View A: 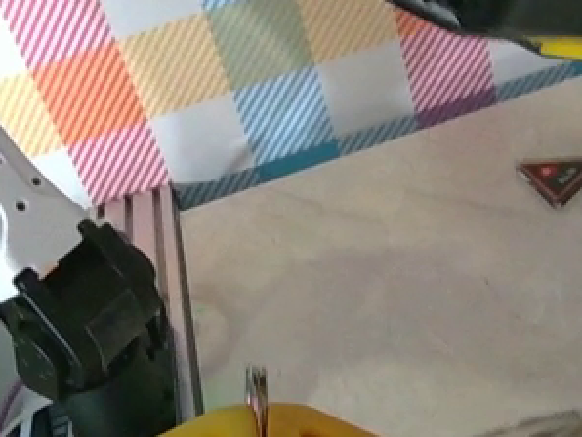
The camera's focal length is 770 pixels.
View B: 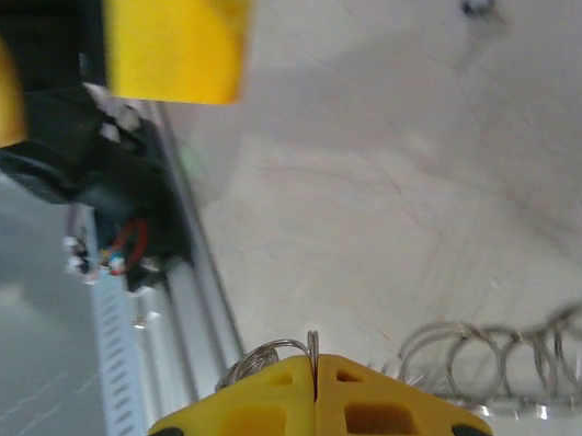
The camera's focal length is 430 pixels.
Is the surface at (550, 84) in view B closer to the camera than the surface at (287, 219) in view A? Yep.
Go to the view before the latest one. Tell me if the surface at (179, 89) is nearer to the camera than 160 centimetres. Yep.
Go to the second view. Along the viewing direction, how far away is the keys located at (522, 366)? 21.1 centimetres.
